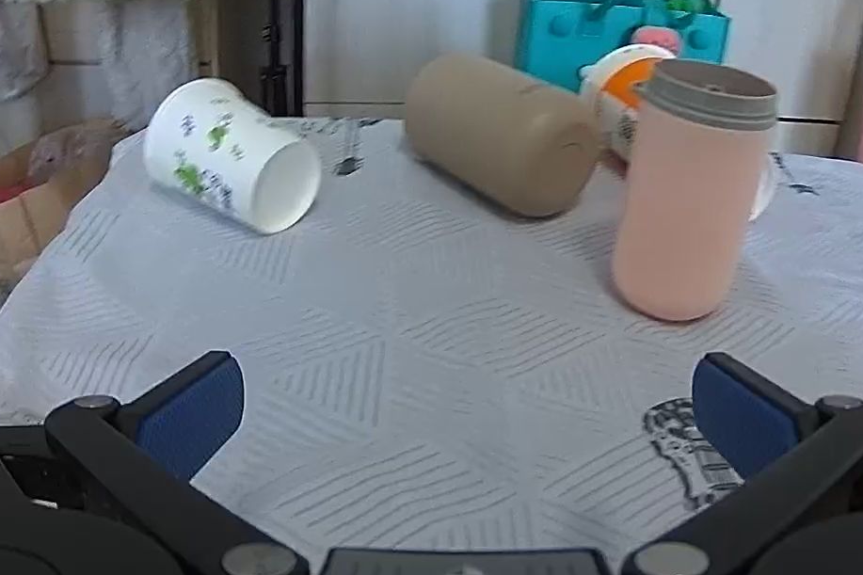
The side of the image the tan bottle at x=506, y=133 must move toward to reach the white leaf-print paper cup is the left.
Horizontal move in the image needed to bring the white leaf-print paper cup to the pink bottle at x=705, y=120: right.
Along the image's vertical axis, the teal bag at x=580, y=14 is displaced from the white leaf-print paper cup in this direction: up.
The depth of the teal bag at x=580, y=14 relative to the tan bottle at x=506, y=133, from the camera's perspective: farther.
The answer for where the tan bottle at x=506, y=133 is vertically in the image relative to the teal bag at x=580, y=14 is down.
